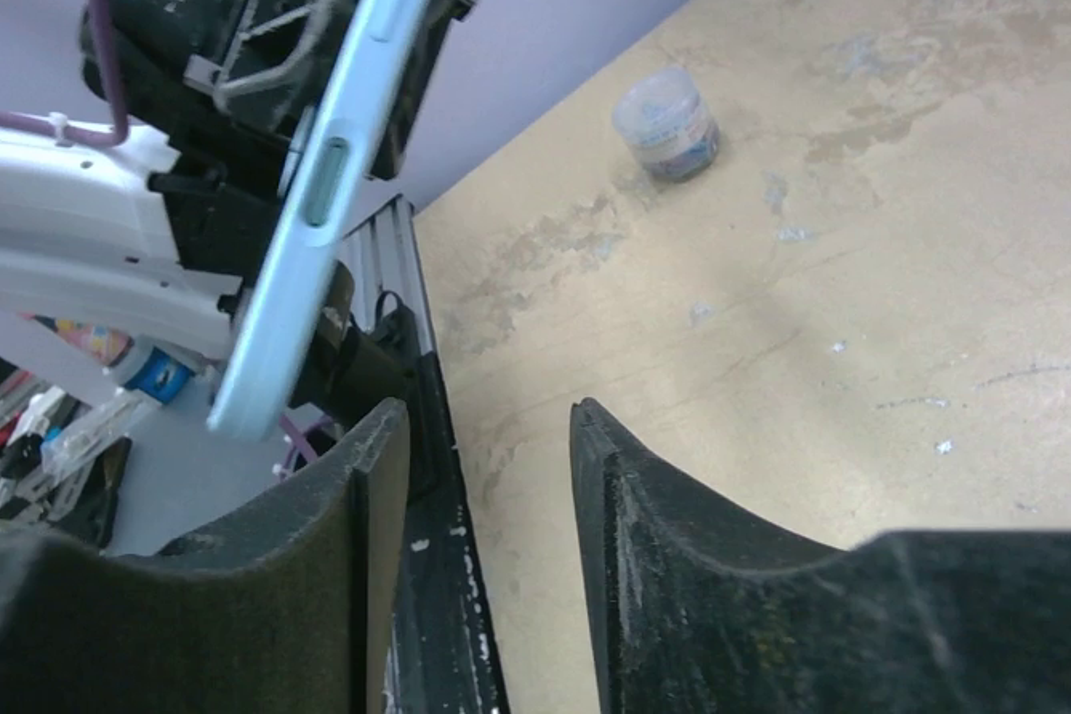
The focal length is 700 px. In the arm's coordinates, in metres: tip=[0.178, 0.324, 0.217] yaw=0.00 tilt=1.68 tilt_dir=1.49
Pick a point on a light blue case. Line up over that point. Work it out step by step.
Light blue case: pixel (340, 146)
Going straight down, the gripper lands at: (807, 691)
Gap right in the picture ≈ 0.005 m (as if seen from straight overhead; perspective puts the point's pixel left of the landing spot)
Gap up in the picture ≈ 0.028 m
Picture right, in the arm's axes = (cos(yaw), sin(yaw)) = (cos(0.00), sin(0.00)) = (1.000, 0.000)
Picture up, in the arm's axes = (-sin(yaw), cos(yaw)) = (0.000, 1.000)
Move = gap right × picture right + gap up × picture up = 0.005 × (1.000, 0.000) + 0.028 × (0.000, 1.000) = (0.005, 0.028) m
Goal = tip + move = (0.178, 0.324) + (0.005, 0.028) = (0.183, 0.352) m
Distance to move = √(0.005² + 0.028²) = 0.028 m
Lined up before moving (within 0.02 m)? 0.028 ≥ 0.02, so no
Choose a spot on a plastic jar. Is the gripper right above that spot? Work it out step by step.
Plastic jar: pixel (660, 117)
Going straight down, the gripper lands at: (807, 691)
Gap right in the picture ≈ 0.034 m (as if seen from straight overhead; perspective puts the point's pixel left of the landing spot)
Gap up in the picture ≈ 0.328 m
Picture right, in the arm's axes = (cos(yaw), sin(yaw)) = (cos(0.00), sin(0.00)) = (1.000, 0.000)
Picture up, in the arm's axes = (-sin(yaw), cos(yaw)) = (0.000, 1.000)
Move = gap right × picture right + gap up × picture up = 0.034 × (1.000, 0.000) + 0.328 × (0.000, 1.000) = (0.034, 0.328) m
Goal = tip + move = (0.178, 0.324) + (0.034, 0.328) = (0.212, 0.652) m
Distance to move = √(0.034² + 0.328²) = 0.330 m
Lined up (within 0.02 m)? 0.330 ≥ 0.02, so no
